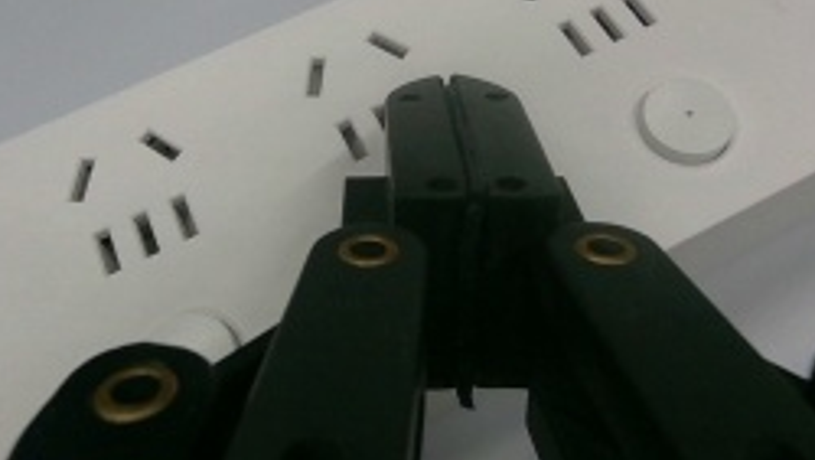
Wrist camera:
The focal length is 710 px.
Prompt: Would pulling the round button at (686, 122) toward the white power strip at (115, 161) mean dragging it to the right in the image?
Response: no

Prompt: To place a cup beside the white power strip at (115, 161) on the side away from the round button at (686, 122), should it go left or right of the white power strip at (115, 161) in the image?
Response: left

